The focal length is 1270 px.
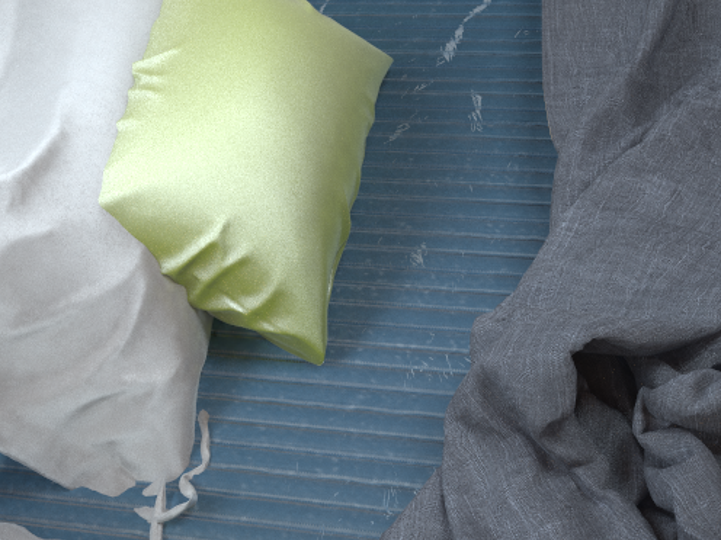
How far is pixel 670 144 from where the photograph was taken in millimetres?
1299

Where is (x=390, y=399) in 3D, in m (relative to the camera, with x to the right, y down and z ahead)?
(0.03, 0.13, 1.31)

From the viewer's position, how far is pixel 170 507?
1.25m

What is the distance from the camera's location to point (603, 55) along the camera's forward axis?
1.47 meters

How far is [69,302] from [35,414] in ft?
0.36

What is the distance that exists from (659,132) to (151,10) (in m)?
0.58

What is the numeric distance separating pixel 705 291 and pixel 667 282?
0.12 feet

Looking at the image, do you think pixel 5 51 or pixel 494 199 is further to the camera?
pixel 494 199

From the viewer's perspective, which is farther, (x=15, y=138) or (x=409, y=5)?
(x=409, y=5)

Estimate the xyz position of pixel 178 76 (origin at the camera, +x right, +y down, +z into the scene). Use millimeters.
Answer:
(-195, -206, 1341)

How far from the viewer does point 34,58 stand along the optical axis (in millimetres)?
1347

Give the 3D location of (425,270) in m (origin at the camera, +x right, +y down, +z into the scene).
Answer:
(0.07, 0.00, 1.42)

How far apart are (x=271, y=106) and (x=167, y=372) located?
0.98 feet

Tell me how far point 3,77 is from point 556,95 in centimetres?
61

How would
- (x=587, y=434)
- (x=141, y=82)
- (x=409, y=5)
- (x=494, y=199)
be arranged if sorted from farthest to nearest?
(x=409, y=5)
(x=494, y=199)
(x=141, y=82)
(x=587, y=434)

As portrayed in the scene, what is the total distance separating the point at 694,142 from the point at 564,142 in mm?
127

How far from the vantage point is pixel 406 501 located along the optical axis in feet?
4.05

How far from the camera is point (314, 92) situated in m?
1.40

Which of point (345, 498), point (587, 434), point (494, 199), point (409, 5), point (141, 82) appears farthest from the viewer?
point (409, 5)

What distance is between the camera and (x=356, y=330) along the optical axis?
4.49 ft

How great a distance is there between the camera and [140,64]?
1.37 metres

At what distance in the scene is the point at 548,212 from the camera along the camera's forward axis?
57.3 inches

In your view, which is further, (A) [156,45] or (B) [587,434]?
(A) [156,45]
